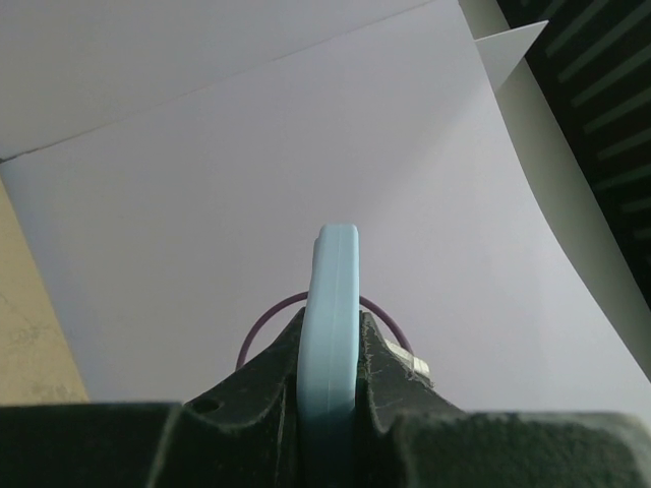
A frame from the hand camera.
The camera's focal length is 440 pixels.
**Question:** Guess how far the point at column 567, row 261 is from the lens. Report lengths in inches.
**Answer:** 32.9 inches, roughly.

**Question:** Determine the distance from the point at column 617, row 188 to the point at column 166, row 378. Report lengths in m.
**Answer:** About 2.891 metres, straight-line.

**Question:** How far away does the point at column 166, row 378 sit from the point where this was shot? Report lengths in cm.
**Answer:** About 76.4 centimetres from the camera.

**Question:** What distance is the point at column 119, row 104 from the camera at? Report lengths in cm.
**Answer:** Depth: 79.2 centimetres.

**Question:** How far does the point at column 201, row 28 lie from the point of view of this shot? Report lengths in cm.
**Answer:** Around 68.9 centimetres.

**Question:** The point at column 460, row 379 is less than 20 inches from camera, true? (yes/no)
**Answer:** no

